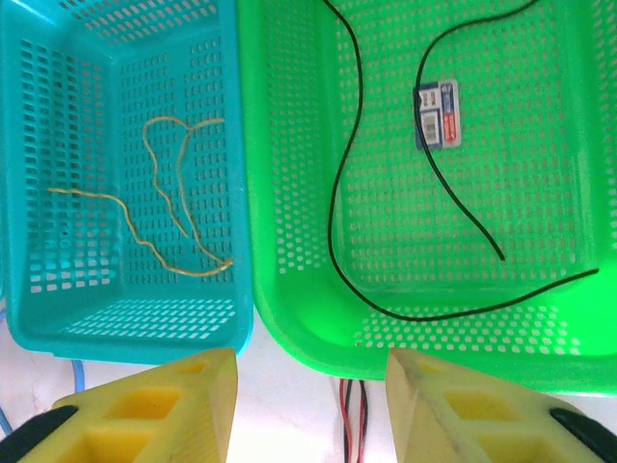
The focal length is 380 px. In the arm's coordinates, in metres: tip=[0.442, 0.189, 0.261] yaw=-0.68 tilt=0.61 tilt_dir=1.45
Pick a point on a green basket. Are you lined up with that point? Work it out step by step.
Green basket: pixel (532, 166)
Going straight down, the gripper lands at: (410, 282)
Gap right in the picture ≈ 0.091 m
Gap up in the picture ≈ 0.091 m
Picture right, in the arm's axes = (cos(yaw), sin(yaw)) = (cos(-0.68), sin(-0.68)) = (0.778, -0.629)
Picture up, in the arm's axes = (-sin(yaw), cos(yaw)) = (0.629, 0.778)
Move = gap right * picture right + gap up * picture up = 0.091 * (0.778, -0.629) + 0.091 * (0.629, 0.778) = (0.128, 0.014) m
Target = tip + move = (0.442, 0.189) + (0.128, 0.014) = (0.570, 0.203) m
Distance to move = sqrt(0.128^2 + 0.014^2) = 0.129 m
Lined up (within 0.02 m)? 0.129 >= 0.02, so no
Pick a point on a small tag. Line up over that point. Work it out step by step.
Small tag: pixel (440, 113)
Going straight down, the gripper lands at: (410, 282)
Gap right in the picture ≈ 0.025 m
Gap up in the picture ≈ 0.139 m
Picture right, in the arm's axes = (cos(yaw), sin(yaw)) = (cos(-0.68), sin(-0.68)) = (0.778, -0.629)
Picture up, in the arm's axes = (-sin(yaw), cos(yaw)) = (0.629, 0.778)
Move = gap right * picture right + gap up * picture up = 0.025 * (0.778, -0.629) + 0.139 * (0.629, 0.778) = (0.107, 0.092) m
Target = tip + move = (0.442, 0.189) + (0.107, 0.092) = (0.549, 0.281) m
Distance to move = sqrt(0.107^2 + 0.092^2) = 0.141 m
Lined up to begin with (within 0.02 m)? 0.141 >= 0.02, so no
